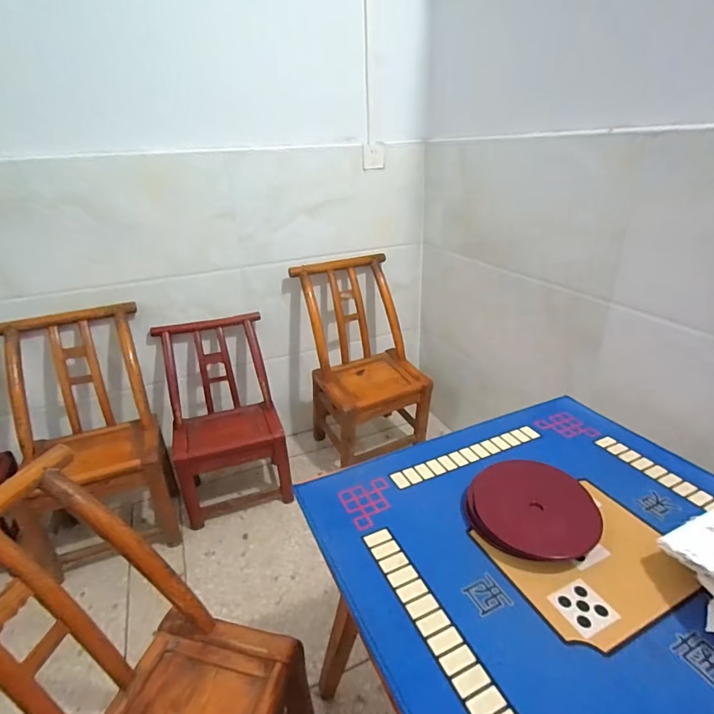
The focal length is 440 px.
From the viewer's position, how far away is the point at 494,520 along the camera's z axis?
693mm

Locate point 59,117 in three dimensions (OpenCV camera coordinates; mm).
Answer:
(-756, -608, 1124)

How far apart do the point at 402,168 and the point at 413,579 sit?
1.524 metres

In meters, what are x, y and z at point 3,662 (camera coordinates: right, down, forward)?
(-0.491, 0.423, 0.613)

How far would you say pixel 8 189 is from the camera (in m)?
1.211

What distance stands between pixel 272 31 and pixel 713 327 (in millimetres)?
1490

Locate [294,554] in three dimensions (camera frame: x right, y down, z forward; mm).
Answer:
(-200, 633, 1420)

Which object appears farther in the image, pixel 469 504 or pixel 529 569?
pixel 469 504

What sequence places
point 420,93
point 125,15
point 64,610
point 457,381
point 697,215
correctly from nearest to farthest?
point 64,610, point 697,215, point 125,15, point 420,93, point 457,381

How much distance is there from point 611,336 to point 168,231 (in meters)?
1.419

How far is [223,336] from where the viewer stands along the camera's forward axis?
1671 mm

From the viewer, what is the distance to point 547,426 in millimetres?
944

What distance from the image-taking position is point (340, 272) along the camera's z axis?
1.768m

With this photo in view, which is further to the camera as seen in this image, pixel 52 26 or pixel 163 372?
pixel 163 372

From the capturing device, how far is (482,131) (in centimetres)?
166.0

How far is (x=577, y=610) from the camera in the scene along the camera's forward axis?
0.574 metres

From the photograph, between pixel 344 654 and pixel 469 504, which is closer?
pixel 469 504

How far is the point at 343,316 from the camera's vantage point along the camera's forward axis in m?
1.800

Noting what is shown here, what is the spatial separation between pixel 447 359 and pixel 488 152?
863mm

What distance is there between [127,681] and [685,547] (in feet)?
2.985

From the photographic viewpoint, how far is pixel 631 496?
750mm

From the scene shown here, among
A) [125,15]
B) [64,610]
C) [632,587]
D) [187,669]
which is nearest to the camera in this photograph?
[632,587]

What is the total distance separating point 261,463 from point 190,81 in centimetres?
139.1
